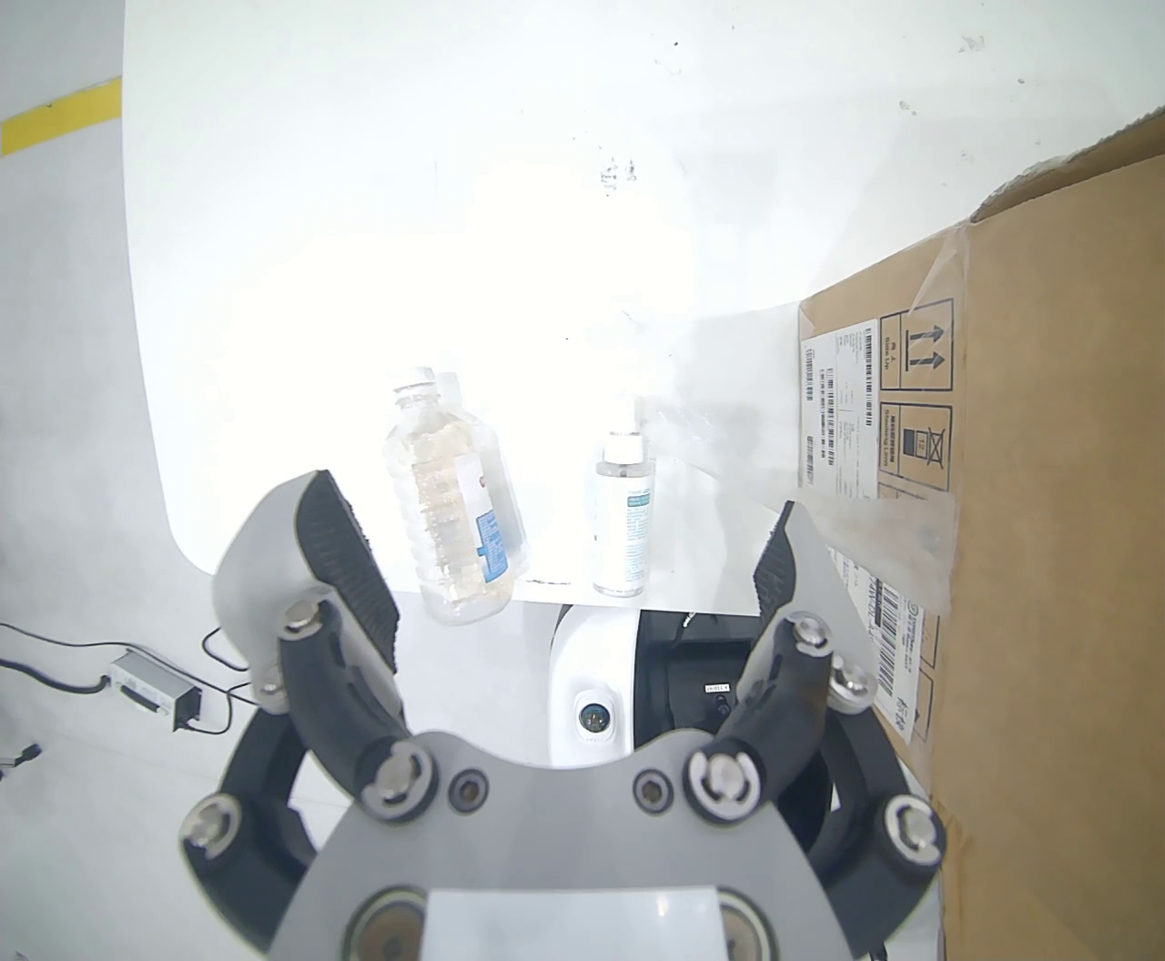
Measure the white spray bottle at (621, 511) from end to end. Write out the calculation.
Physical size ≈ 13.0 cm
Edge pixels: (615, 597), (629, 412)
Size in the image = √((629 - 615)² + (597 - 412)²) = 186 px
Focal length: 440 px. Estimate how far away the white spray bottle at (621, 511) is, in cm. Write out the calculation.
Depth = focal length × physical size / size in the image = 440 × 13.0 / 186 = 30.8 cm
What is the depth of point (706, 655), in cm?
75.9
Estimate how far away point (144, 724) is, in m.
1.28
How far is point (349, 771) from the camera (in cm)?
6.4
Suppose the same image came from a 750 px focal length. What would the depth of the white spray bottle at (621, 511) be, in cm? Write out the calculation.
Depth = focal length × physical size / size in the image = 750 × 13.0 / 186 = 52.4 cm
